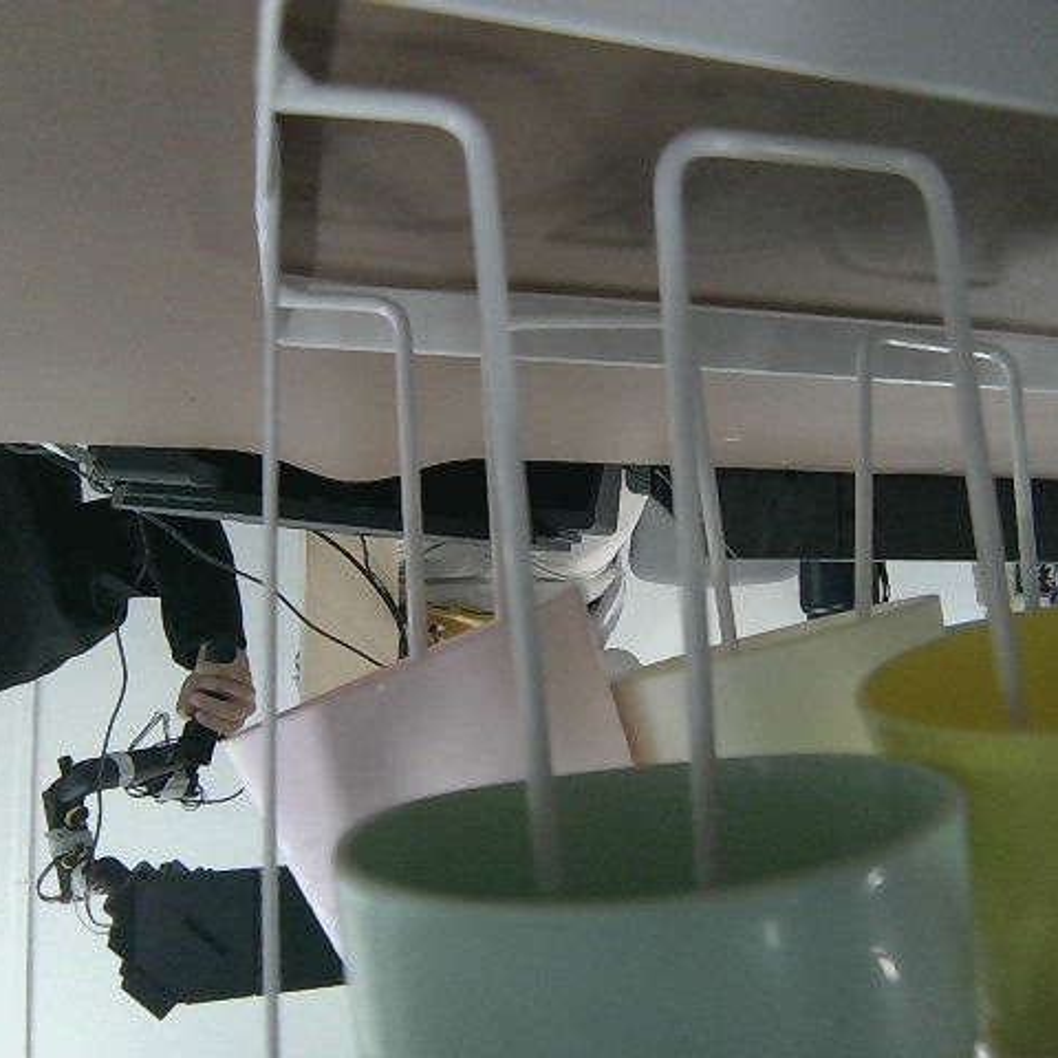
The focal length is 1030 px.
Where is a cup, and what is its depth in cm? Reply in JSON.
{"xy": [829, 948], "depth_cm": 10.0}
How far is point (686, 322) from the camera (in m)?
0.144
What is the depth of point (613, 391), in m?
0.348
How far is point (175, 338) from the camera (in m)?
0.277
